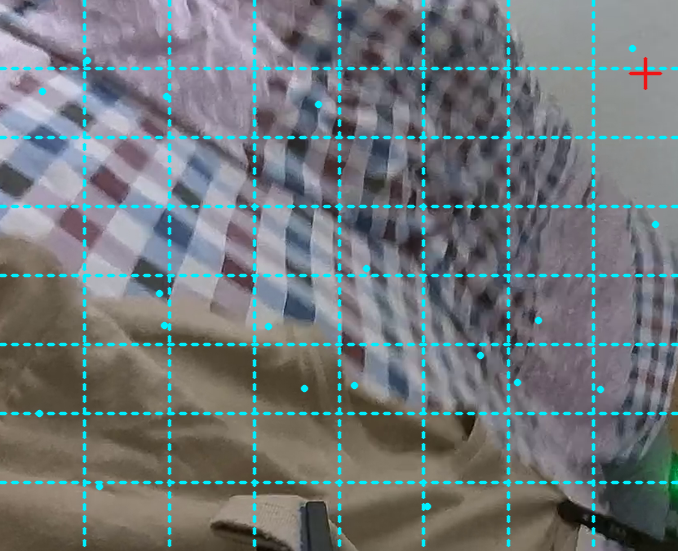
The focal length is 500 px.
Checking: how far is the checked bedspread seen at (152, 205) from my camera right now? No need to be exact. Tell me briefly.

30 cm, roughly.

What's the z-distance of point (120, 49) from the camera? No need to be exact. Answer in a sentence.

It's about 36 cm away.

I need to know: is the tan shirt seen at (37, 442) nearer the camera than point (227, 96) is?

Yes

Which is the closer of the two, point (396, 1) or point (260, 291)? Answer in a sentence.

Point (260, 291) is the nearer one.

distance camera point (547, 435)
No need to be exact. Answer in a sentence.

The camera is 67 cm from point (547, 435).

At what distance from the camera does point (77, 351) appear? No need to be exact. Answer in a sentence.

I'd estimate 17 cm.

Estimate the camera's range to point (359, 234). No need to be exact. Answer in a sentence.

It's about 53 cm away.

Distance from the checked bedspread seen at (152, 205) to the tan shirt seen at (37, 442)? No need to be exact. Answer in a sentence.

It comes to 19 cm.

